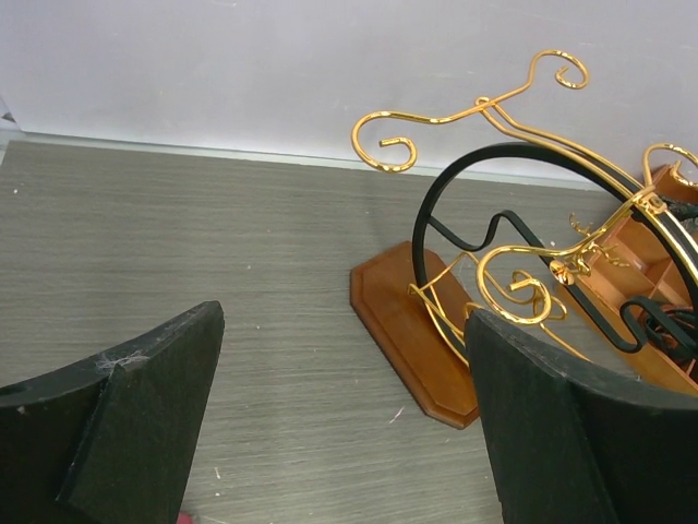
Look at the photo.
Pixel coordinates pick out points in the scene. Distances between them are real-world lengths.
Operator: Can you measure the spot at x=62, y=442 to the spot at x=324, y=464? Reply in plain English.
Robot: The straight-line distance between the spot at x=62, y=442 and the spot at x=324, y=464 is 15.3 in.
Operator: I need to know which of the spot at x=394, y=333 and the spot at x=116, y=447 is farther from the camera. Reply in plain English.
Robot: Of the pair the spot at x=394, y=333 and the spot at x=116, y=447, the one farther out is the spot at x=394, y=333.
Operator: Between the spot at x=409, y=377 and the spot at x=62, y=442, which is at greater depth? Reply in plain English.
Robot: Comparing how far the spot at x=409, y=377 and the spot at x=62, y=442 are from the camera, the farther is the spot at x=409, y=377.
